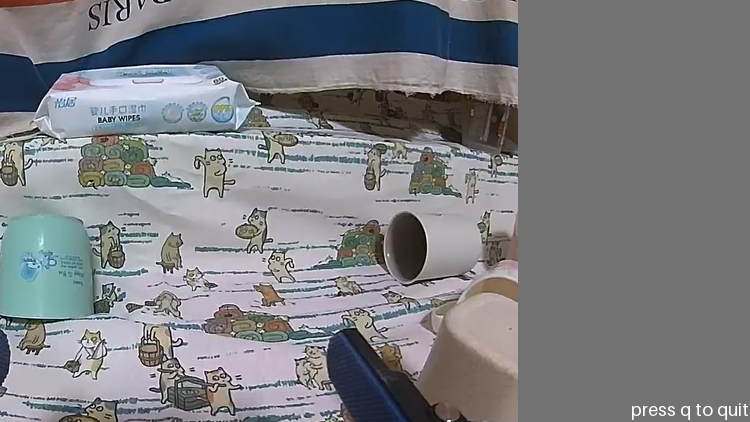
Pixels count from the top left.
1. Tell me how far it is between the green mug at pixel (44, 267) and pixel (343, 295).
293 millimetres
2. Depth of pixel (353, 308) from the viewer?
363 millimetres
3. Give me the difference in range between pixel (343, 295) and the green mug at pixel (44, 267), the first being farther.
122 millimetres
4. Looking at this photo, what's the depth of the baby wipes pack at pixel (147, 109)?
338 millimetres
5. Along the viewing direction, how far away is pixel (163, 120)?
348 millimetres
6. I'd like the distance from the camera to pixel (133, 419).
200 millimetres
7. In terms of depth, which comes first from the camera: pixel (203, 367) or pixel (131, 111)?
pixel (203, 367)
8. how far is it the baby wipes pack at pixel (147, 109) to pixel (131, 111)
15 millimetres
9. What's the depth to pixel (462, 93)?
503 millimetres
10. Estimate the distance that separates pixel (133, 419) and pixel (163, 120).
265 millimetres
